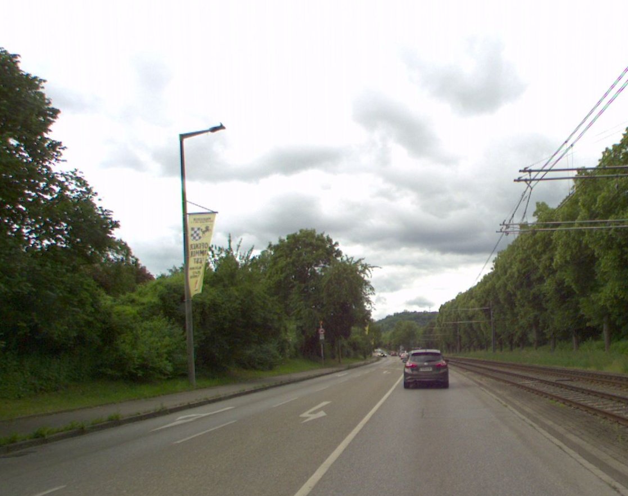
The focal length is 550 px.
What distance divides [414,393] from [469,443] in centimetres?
973

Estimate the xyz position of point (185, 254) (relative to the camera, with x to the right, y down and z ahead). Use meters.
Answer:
(-5.23, 0.43, 25.48)

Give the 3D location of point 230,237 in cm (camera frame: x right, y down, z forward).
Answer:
(-443, -42, 3368)

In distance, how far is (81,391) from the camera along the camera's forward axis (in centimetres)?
1975

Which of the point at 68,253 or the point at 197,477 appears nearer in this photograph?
the point at 197,477

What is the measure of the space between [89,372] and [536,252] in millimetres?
37846

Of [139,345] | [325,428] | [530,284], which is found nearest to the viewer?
[325,428]

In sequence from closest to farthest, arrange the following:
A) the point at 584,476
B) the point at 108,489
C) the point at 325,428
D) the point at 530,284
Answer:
the point at 584,476 < the point at 108,489 < the point at 325,428 < the point at 530,284

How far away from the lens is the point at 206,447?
29.5ft

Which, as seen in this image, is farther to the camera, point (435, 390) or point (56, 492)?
point (435, 390)

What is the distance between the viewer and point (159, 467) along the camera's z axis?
7573 millimetres

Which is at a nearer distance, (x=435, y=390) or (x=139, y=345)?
(x=435, y=390)

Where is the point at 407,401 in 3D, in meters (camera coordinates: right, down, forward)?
(2.69, 4.33, 15.02)

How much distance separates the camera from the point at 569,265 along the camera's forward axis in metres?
39.4

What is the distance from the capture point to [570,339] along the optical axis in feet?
161

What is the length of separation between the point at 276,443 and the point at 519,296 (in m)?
56.4

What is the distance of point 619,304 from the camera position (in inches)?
1284

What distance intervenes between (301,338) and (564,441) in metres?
48.9

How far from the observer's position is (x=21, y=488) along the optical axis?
708cm

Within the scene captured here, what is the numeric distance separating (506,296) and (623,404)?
58.1 meters

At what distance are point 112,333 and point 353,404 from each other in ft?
36.0

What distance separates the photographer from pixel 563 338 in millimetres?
53835

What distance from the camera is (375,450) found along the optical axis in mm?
7741
